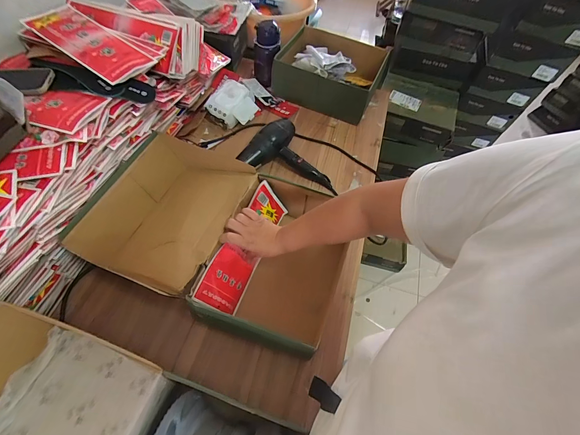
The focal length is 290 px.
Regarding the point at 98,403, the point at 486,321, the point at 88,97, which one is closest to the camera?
the point at 486,321

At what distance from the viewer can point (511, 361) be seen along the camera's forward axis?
167 millimetres

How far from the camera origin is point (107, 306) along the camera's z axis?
24.73 inches

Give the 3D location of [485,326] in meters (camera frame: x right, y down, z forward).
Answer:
(0.125, 0.070, 0.186)

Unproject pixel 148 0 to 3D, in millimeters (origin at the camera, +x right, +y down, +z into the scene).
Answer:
(-410, -626, 842)

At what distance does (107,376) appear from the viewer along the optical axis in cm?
45.5

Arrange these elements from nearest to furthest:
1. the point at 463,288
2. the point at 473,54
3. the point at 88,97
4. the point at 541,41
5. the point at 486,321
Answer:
the point at 486,321, the point at 463,288, the point at 88,97, the point at 541,41, the point at 473,54

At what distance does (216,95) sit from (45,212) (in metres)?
0.542

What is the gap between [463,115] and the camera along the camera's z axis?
1.350 m

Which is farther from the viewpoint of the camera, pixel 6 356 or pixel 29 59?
pixel 29 59

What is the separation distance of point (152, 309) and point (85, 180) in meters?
0.305

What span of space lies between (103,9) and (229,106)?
37.5cm

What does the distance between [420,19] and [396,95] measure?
282mm

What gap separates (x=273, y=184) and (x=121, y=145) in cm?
35.4

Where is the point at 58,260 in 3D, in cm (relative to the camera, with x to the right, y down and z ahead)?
(-46.9, 8.7, 59.2)

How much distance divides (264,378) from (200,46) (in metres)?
0.882

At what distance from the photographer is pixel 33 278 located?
0.544 metres

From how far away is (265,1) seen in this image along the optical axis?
4.163 ft

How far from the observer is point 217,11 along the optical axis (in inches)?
37.85

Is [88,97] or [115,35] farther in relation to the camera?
[115,35]

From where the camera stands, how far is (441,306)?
0.226 m

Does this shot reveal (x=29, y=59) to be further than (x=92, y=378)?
Yes

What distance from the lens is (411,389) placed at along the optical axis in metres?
0.205
